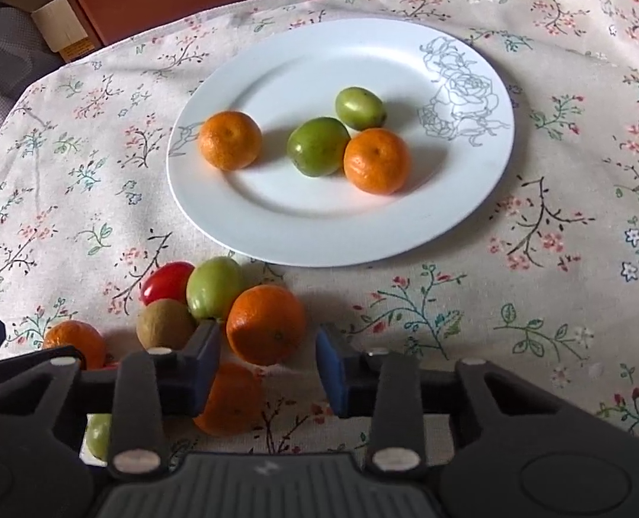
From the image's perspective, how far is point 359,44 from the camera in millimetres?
280

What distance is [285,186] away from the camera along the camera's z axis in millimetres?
232

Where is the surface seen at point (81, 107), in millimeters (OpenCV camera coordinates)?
(-214, -137, 342)

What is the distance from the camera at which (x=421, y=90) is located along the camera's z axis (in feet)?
0.82

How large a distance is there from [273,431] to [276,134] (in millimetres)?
168

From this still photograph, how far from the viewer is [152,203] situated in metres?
0.25

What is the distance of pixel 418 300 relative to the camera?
184 millimetres

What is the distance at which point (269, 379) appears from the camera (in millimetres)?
181

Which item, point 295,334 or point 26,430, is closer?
point 26,430

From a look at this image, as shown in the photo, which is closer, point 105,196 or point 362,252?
point 362,252

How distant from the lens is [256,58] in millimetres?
289

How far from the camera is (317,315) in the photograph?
0.19 m

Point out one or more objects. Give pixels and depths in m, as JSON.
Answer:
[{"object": "white plate", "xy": [272, 216], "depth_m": 0.218}]

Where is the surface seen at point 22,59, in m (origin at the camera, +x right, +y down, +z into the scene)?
(-0.402, -0.272, 0.457)

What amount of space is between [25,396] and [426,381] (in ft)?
0.28

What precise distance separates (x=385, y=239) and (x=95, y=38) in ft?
1.20

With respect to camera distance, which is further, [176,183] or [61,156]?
[61,156]

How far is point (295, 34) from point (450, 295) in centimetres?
22.3
